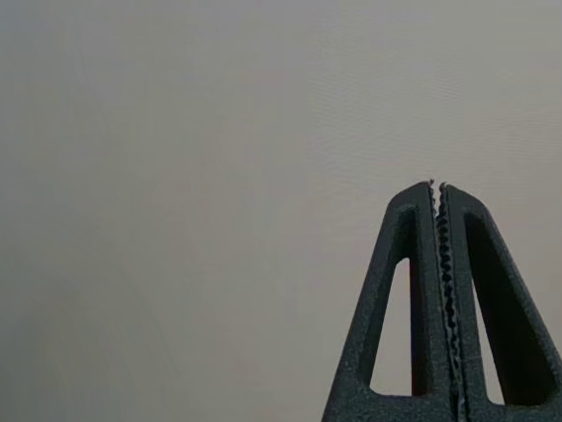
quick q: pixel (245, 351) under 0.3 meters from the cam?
No.
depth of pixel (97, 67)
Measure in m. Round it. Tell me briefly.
0.49 meters, roughly.
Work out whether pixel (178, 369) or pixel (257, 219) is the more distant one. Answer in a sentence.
Pixel (178, 369) is more distant.
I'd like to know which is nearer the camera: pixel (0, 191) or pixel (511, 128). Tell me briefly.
Pixel (511, 128).
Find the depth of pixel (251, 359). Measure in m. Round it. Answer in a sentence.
It's 0.65 meters away.
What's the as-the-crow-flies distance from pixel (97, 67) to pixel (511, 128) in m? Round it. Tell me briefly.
Best guess: 0.31 meters.
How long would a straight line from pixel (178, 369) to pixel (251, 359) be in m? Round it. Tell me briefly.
About 0.08 meters, straight-line.
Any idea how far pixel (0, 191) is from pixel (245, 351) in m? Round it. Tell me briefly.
0.26 meters
